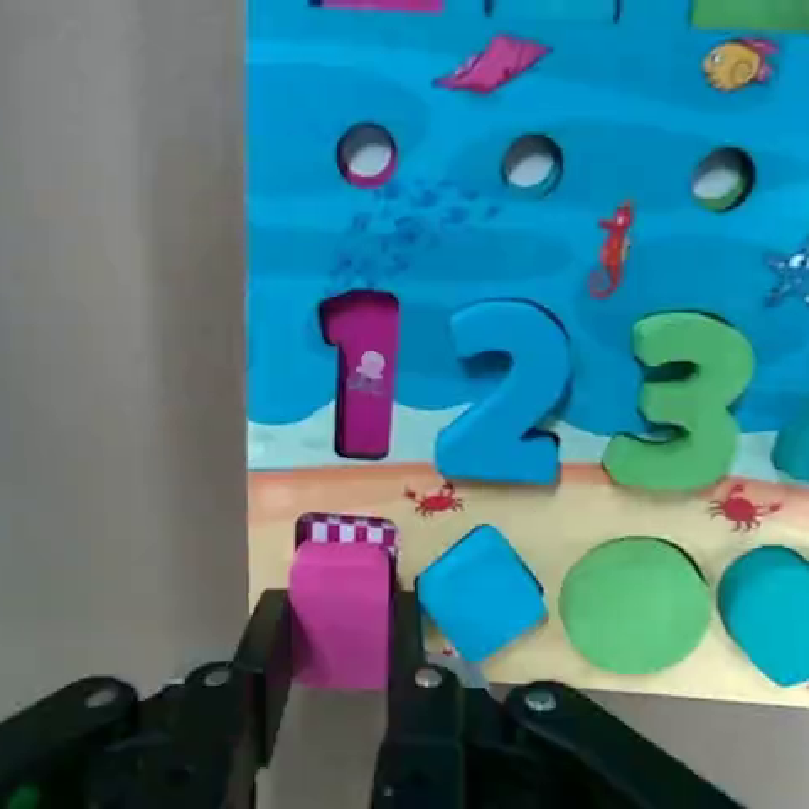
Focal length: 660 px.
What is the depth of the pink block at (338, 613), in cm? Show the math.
Physical size ≈ 3.3 cm
Endpoints: (336, 688), (341, 545)
Apparent size = √((341 − 336)² + (688 − 545)²) = 143 px
Distance = focal length × physical size / apparent size = 660 × 3.3 / 143 = 15.2 cm
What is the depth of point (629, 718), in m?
0.17
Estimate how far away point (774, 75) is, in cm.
11.7
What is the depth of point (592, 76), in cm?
11.8
